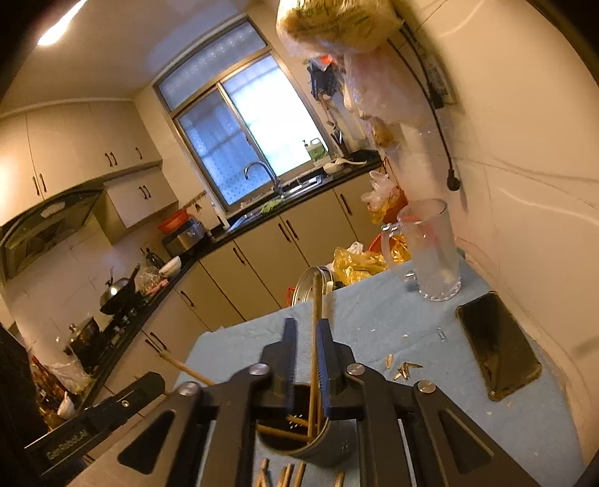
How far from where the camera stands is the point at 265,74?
1.458 metres

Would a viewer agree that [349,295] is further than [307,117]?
No

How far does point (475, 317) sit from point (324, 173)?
1.581m

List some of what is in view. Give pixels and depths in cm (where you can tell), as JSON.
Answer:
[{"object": "dark perforated utensil holder", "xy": [322, 442], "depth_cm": 16.0}, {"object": "black phone", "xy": [496, 346]}, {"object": "glass mug", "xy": [430, 251]}, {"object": "chopstick", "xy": [315, 337]}]

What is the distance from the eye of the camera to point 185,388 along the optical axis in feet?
0.208

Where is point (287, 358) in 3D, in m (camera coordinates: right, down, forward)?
(-0.006, 0.038, 0.088)

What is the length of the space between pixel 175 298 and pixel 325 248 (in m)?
1.005

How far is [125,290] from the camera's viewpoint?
1077 mm

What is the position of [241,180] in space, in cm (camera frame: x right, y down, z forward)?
(-56.4, -77.2, 196.1)

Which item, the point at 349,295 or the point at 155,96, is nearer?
the point at 349,295

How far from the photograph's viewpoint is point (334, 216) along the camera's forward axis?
1.366 meters

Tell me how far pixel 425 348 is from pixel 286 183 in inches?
69.24

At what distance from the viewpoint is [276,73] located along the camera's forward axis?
145.0 cm

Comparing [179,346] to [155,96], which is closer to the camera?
[179,346]

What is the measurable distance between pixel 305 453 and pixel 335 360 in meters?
0.152

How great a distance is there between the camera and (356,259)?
2.656ft

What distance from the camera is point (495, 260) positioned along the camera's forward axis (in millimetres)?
403

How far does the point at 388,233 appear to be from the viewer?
0.340 metres
